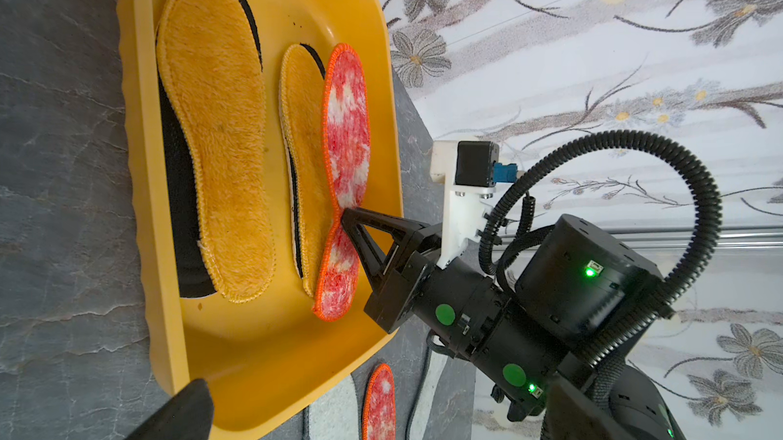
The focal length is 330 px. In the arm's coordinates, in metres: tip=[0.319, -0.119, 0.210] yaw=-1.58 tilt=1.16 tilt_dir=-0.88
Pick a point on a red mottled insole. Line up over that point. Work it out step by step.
Red mottled insole: pixel (346, 126)
Going straight down, the gripper lands at: (96, 335)
Error right in the image ≈ 0.132 m
Error up in the image ≈ 0.152 m
Image right, in the arm's axes = (cos(yaw), sin(yaw)) = (cos(-1.58), sin(-1.58)) = (-0.009, -1.000)
Image up, in the arm's axes = (-sin(yaw), cos(yaw)) = (1.000, -0.009)
Move = error right · image right + error up · image up = 0.132 · (-0.009, -1.000) + 0.152 · (1.000, -0.009) = (0.151, -0.133) m
Target = tip + move = (0.319, -0.119) + (0.151, -0.133) = (0.470, -0.252) m
Distance to move = √(0.151² + (-0.133)²) = 0.201 m
Lined up before moving (within 0.02 m)? 0.201 ≥ 0.02, so no
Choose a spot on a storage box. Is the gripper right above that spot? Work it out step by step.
Storage box: pixel (160, 227)
Going straight down, the gripper lands at: (96, 335)
Error right in the image ≈ -0.005 m (measured parallel to the ground, though from here the point appears right of the landing spot)
Error up in the image ≈ 0.055 m
Image right, in the arm's axes = (cos(yaw), sin(yaw)) = (cos(-1.58), sin(-1.58)) = (-0.009, -1.000)
Image up, in the arm's axes = (-sin(yaw), cos(yaw)) = (1.000, -0.009)
Move = error right · image right + error up · image up = -0.005 · (-0.009, -1.000) + 0.055 · (1.000, -0.009) = (0.055, 0.005) m
Target = tip + move = (0.319, -0.119) + (0.055, 0.005) = (0.374, -0.114) m
Distance to move = √(0.055² + 0.005²) = 0.055 m
Lined up (within 0.02 m)? 0.055 ≥ 0.02, so no
